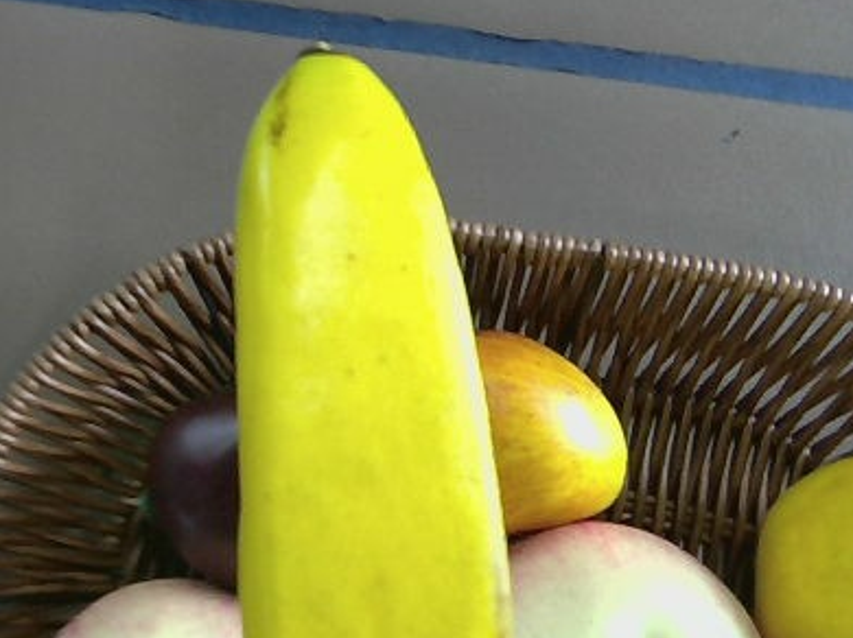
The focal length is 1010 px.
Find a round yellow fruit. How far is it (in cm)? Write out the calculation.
Pixel: (556, 429)
Endpoints: (543, 345), (571, 522)
Apparent span = √((571 - 543)² + (522 - 345)²) = 179 px
True span ≈ 4.4 cm
Depth = focal length · true span / apparent span = 1010 · 4.4 / 179 = 24.8 cm
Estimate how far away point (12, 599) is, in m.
0.276
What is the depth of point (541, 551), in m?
0.241
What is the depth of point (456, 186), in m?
0.310
